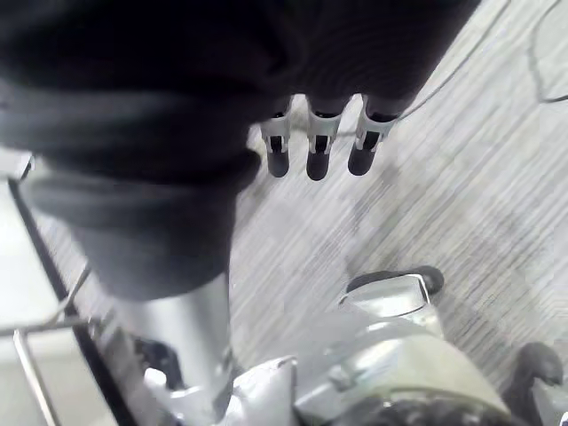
(1) Is the distance from the camera to the spot at [385, 37] smaller than the distance from the camera to the spot at [421, 223]?
Solution: Yes
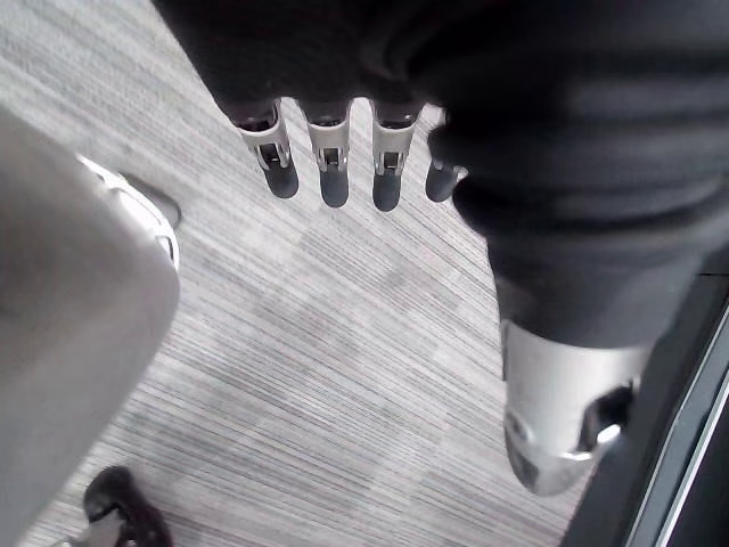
(2) Is the distance from the camera to the spot at [478, 394] smaller than the distance from the camera to the spot at [222, 347]?
Solution: No
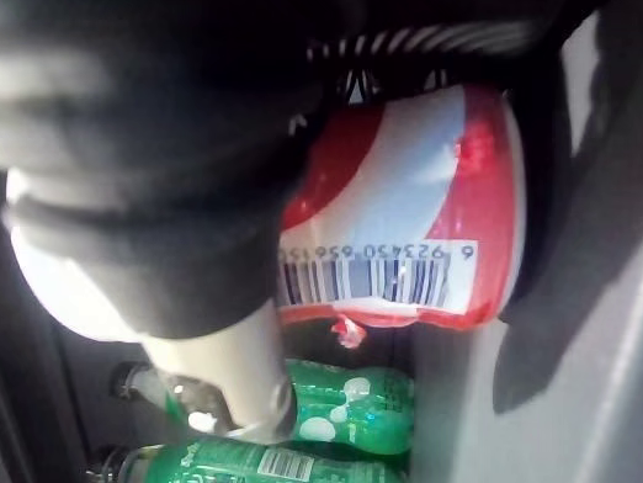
(3) Is the distance from the camera to the spot at [540, 425] smaller than the distance from the camera to the spot at [469, 334]?
Solution: Yes
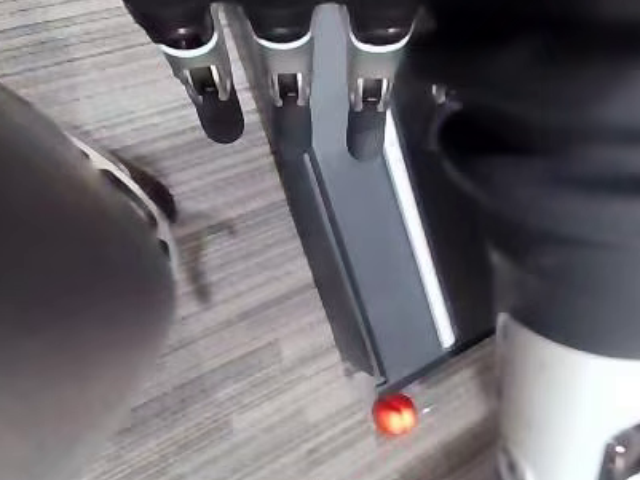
(4) Is the distance from the camera to the spot at [203, 5] smaller than the distance from the camera to the spot at [206, 358]?
Solution: Yes
